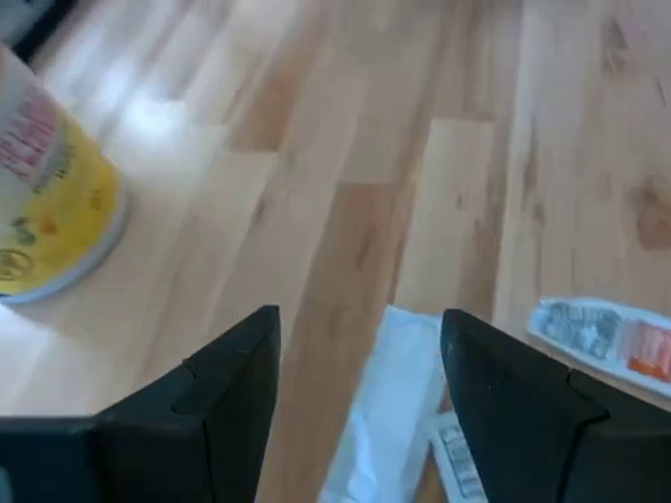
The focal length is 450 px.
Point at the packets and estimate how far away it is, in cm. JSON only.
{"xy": [617, 343], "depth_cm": 17.9}
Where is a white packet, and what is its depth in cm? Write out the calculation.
Pixel: (383, 405)
Opposite edges: (355, 401), (428, 425)
Size in the image = sqrt((428 - 355)^2 + (425 - 401)^2) = 77 px
True size: about 3.1 cm
Distance = focal length * true size / size in the image = 450 * 3.1 / 77 = 18.1 cm
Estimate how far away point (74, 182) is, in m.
0.23
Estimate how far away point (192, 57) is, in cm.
35.2
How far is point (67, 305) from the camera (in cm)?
25.3
